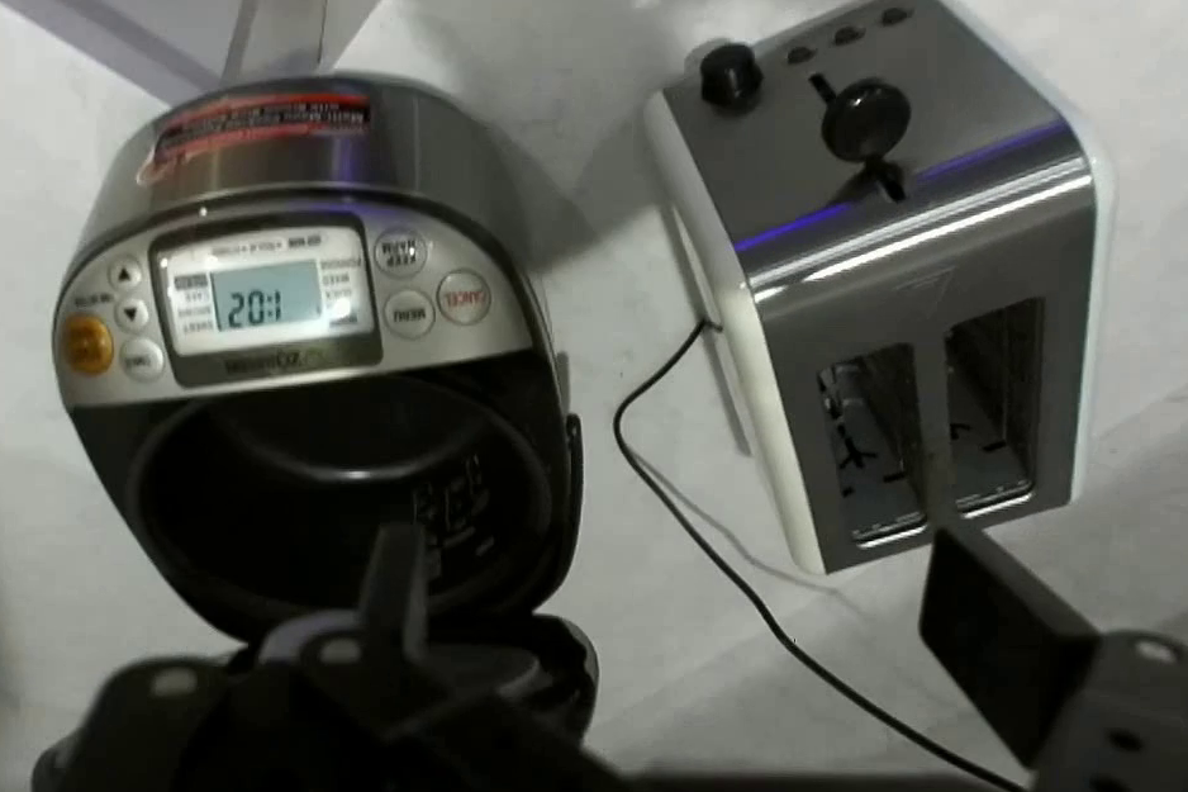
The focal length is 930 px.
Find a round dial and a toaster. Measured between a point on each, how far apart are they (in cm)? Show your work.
Round dial: pixel (730, 77), depth ≈ 43.4 cm
Toaster: pixel (891, 281), depth ≈ 37.3 cm
Gap in the image plane ≈ 11.8 cm
Depth gap = 43.4 - 37.3 = 6.1 cm
Total distance = √(gap in the image plane² + depth gap²) = √(11.8² + 6.1²) = 13.3 cm
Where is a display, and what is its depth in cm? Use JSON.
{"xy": [265, 294], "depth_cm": 36.9}
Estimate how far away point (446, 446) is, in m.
0.606
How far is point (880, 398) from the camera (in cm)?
50.4
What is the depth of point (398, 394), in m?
0.578
